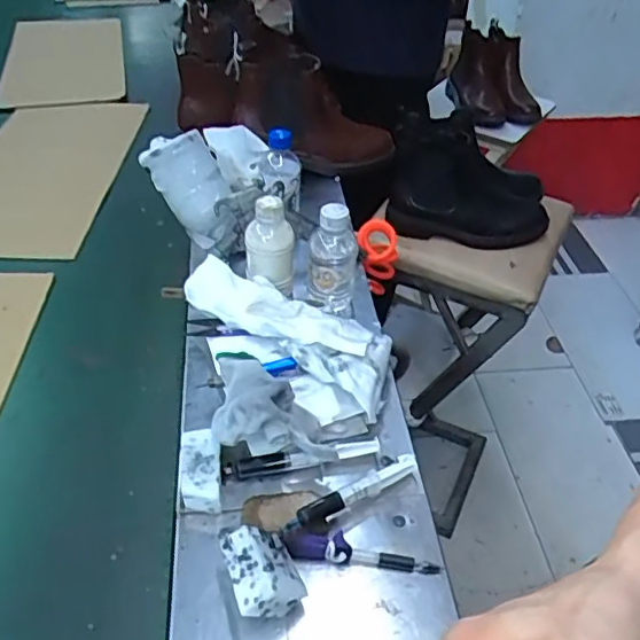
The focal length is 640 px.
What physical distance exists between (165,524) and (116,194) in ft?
2.084

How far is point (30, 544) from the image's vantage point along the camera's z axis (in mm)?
573

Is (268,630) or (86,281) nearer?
(268,630)

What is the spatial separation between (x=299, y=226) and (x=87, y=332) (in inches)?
12.13

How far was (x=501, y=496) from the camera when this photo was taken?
1540 millimetres

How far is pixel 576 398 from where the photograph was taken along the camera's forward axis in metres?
1.826

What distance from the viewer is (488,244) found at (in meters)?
1.015

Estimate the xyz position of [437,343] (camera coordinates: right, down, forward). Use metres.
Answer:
(0.262, 0.052, 1.423)

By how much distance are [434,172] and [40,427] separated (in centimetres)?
63.6

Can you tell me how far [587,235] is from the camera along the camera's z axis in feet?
8.041

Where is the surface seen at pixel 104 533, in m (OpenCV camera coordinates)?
(-0.200, 0.199, 0.595)

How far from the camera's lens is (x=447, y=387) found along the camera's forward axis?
1128 mm

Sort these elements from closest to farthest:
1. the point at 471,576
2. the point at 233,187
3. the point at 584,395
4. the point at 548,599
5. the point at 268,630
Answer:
1. the point at 548,599
2. the point at 268,630
3. the point at 233,187
4. the point at 471,576
5. the point at 584,395

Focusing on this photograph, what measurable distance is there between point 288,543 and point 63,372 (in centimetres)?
38.5

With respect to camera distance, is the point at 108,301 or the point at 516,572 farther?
the point at 516,572

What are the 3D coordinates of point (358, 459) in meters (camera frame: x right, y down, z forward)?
(0.038, 0.136, 0.625)

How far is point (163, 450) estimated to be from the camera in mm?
677

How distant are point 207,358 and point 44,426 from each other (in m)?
0.183

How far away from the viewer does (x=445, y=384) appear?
113.1 cm

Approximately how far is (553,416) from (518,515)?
0.366 metres

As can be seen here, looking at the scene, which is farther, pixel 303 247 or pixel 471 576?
pixel 471 576

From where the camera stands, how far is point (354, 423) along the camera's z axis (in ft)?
2.135

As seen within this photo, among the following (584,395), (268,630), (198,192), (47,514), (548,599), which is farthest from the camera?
(584,395)
